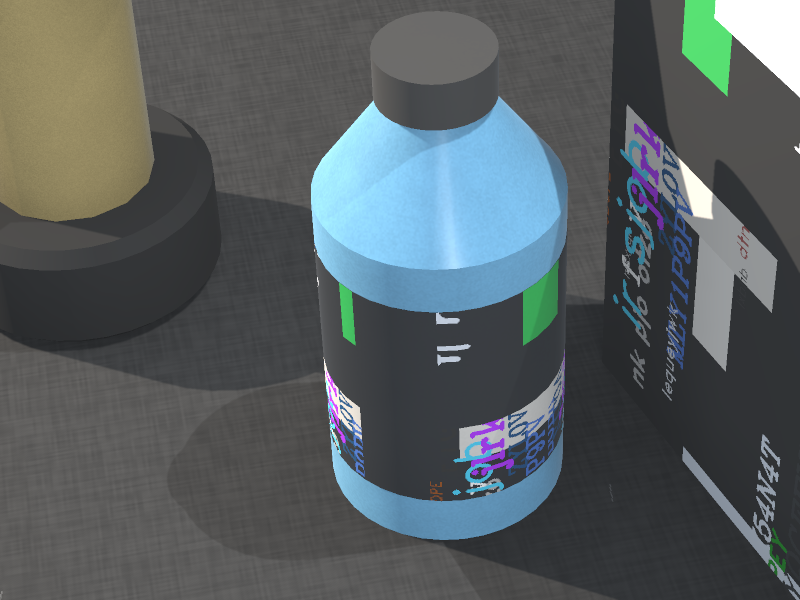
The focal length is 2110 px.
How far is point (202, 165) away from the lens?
0.627 m

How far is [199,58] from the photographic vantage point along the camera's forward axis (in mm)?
728

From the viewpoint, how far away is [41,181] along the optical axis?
0.599m

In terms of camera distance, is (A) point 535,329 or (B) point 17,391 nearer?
(A) point 535,329

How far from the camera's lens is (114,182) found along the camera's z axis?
1.990 feet

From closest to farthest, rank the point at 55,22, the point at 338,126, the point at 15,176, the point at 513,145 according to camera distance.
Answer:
the point at 513,145 → the point at 55,22 → the point at 15,176 → the point at 338,126

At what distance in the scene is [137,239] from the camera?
603 millimetres

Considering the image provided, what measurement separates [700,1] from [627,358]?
134 mm

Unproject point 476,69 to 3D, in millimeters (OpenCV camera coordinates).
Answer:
(18, -53, 484)

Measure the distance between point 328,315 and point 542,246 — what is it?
5.9 cm

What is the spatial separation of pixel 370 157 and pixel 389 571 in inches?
4.57

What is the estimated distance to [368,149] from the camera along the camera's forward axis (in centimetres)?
50.0

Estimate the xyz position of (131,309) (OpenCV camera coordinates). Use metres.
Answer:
(-0.078, 0.003, 0.613)

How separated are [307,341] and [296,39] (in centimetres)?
15.6

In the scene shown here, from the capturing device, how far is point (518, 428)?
1.765 feet

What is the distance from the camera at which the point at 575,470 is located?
22.61 inches

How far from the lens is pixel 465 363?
51.6 centimetres

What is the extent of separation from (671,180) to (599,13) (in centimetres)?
22.5

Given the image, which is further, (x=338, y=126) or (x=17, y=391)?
(x=338, y=126)

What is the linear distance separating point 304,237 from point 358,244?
0.506 feet

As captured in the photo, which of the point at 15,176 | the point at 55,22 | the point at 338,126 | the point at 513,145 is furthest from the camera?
the point at 338,126

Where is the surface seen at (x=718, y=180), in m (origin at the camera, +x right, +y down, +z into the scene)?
(0.076, -0.028, 0.503)
